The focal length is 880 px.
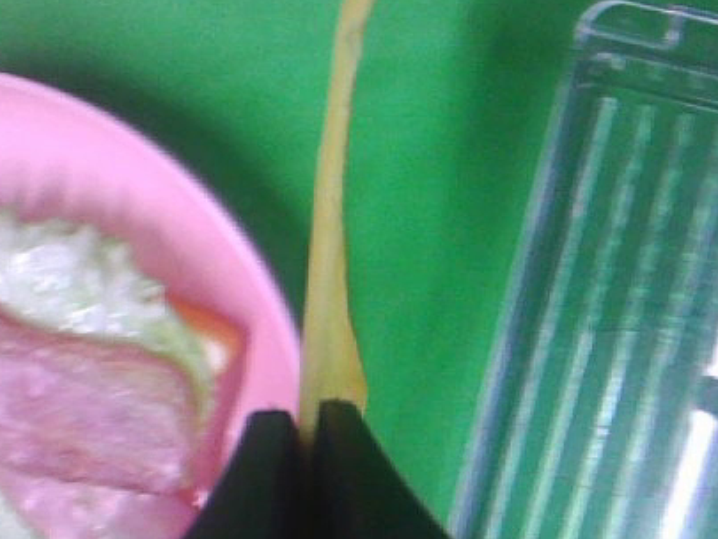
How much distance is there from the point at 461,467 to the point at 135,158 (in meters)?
0.138

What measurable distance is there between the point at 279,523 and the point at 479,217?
0.188m

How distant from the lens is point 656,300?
0.268 metres

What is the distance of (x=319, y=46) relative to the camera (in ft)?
0.862

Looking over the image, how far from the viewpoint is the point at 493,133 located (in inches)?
10.36

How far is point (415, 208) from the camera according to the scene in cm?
26.9

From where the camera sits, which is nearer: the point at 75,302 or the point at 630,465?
the point at 75,302

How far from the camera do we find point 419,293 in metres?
0.274

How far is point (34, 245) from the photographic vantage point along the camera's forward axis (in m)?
0.254

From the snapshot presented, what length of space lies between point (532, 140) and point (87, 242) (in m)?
0.133

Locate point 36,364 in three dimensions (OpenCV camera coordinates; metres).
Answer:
(-0.096, 0.028, 0.258)

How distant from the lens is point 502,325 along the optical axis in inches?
10.74

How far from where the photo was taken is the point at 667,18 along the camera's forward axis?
0.833 ft

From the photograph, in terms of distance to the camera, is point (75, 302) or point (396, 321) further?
point (396, 321)

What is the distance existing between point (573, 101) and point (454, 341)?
0.079 meters

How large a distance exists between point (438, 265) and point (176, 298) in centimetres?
8.0

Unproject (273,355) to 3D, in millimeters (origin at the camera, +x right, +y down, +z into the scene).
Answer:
(-25, 26, 263)

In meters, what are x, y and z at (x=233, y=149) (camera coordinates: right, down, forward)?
(-0.039, -0.037, 0.270)

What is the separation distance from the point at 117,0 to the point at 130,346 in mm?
106

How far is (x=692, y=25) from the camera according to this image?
0.833 feet
